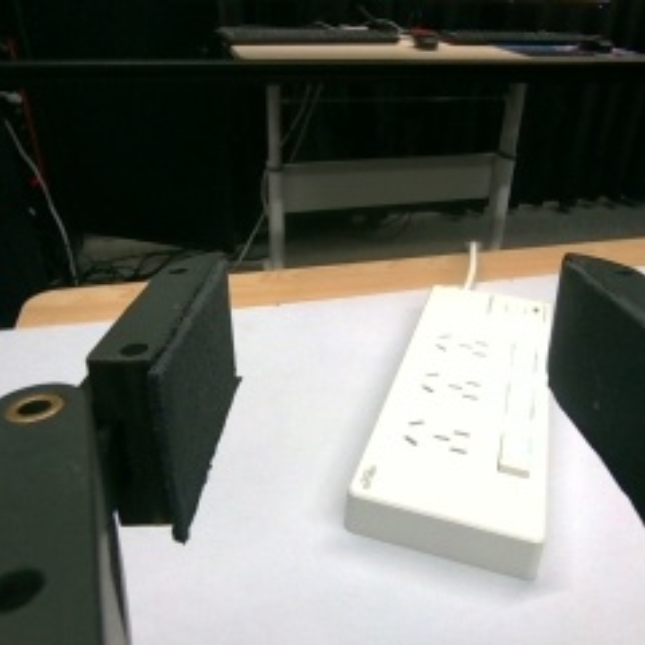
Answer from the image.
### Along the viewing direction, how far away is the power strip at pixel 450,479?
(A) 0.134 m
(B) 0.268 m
(B)

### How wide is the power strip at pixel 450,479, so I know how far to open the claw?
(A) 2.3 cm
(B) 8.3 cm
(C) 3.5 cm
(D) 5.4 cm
(B)

